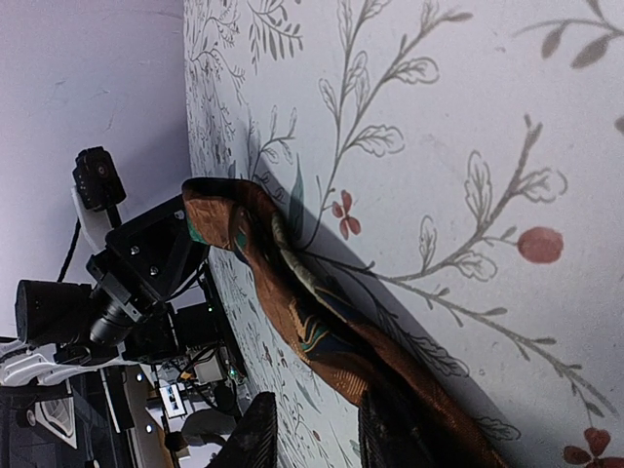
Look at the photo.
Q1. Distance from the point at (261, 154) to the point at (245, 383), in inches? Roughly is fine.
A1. 16

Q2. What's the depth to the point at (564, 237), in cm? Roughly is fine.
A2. 4

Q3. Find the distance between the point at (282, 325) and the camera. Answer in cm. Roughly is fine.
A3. 12

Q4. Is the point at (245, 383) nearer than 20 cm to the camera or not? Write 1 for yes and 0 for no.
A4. 0

